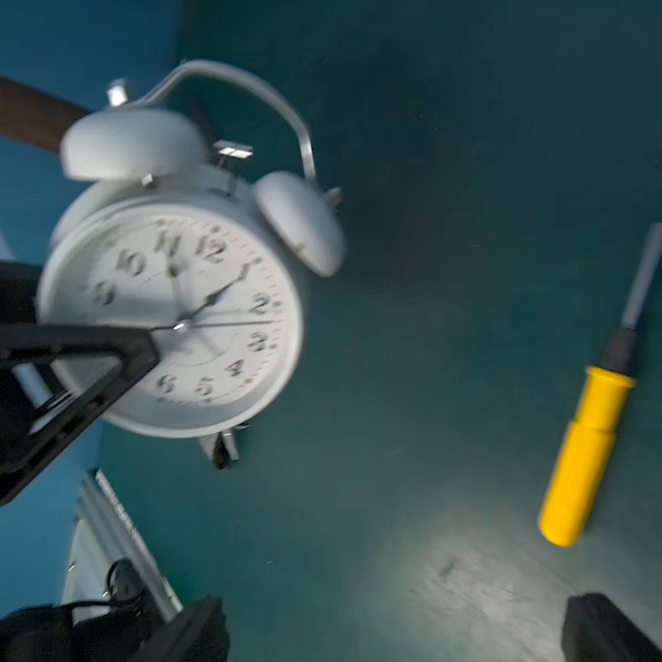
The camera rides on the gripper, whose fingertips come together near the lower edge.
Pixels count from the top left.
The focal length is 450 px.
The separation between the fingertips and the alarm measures 0.166 m.
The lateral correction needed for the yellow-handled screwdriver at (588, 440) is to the right.
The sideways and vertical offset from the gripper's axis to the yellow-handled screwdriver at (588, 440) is 0.091 m to the right and 0.028 m down.
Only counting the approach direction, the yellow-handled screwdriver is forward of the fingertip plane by 0.108 m.
